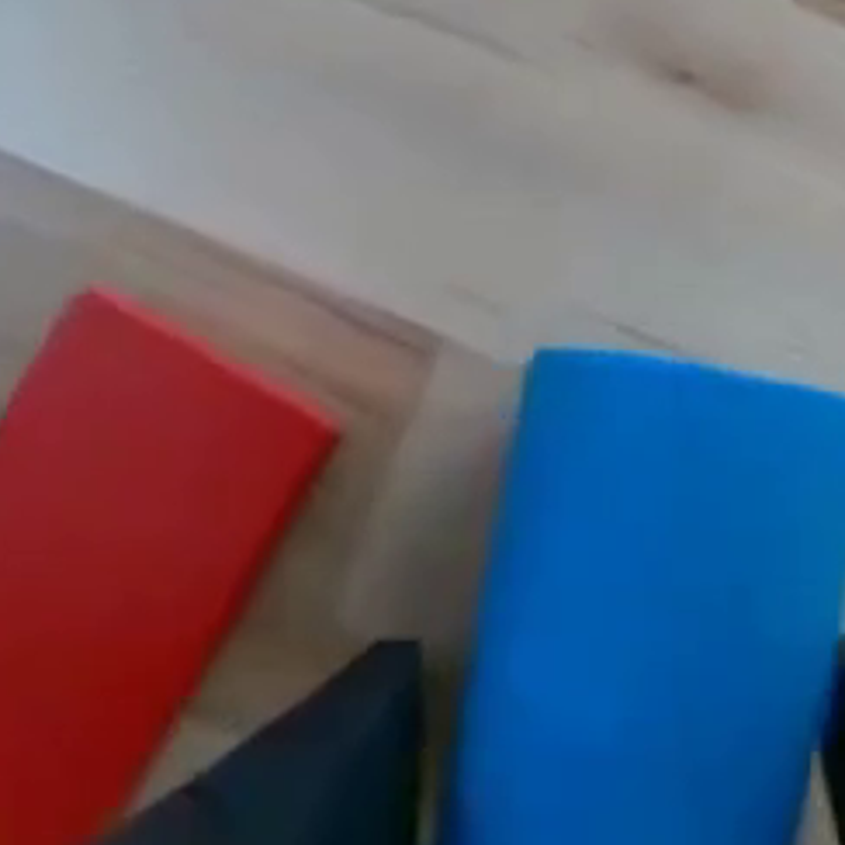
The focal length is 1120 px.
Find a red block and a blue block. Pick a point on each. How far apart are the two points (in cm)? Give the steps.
Red block: pixel (133, 490), depth: about 9.5 cm
Blue block: pixel (687, 472), depth: about 8.5 cm
Offset in the image plane: about 4.5 cm
Depth offset = 9.5 - 8.5 = 1.0 cm
Total distance = sqrt(offset in the image plane^2 + depth offset^2) = sqrt(4.5^2 + 1.0^2) = 4.6 cm
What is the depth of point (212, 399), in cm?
9.5
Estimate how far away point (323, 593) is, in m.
0.110
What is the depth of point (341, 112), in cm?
10.8
